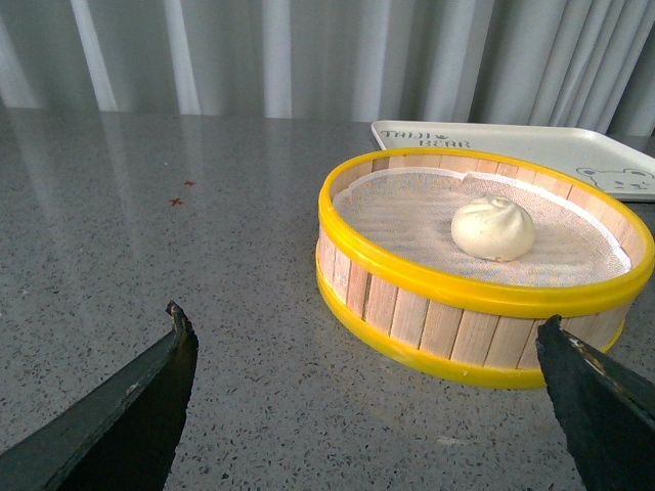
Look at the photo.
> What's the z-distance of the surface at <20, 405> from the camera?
208 mm
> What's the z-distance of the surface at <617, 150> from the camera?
643 mm
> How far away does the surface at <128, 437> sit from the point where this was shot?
71 mm
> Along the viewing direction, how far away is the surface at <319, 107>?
720 mm
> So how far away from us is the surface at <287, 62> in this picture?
654 mm
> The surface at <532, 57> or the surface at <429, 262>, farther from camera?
the surface at <532, 57>
